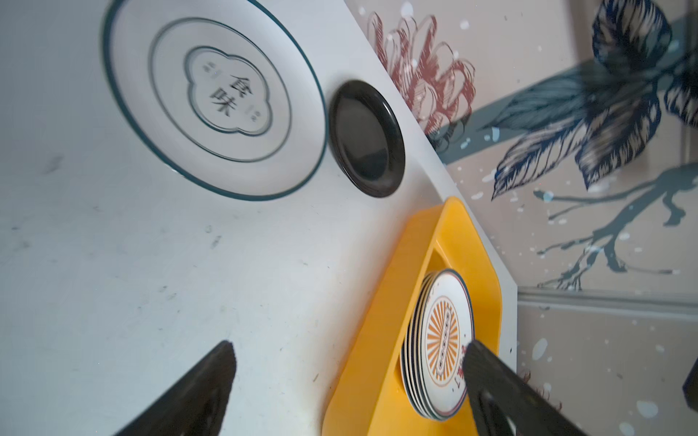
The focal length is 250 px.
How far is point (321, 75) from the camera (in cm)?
30.7
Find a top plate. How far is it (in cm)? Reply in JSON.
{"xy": [214, 84], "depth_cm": 21.4}
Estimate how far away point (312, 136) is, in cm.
28.3
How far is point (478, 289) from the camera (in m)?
0.457
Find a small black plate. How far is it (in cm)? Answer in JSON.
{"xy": [366, 144], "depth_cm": 34.2}
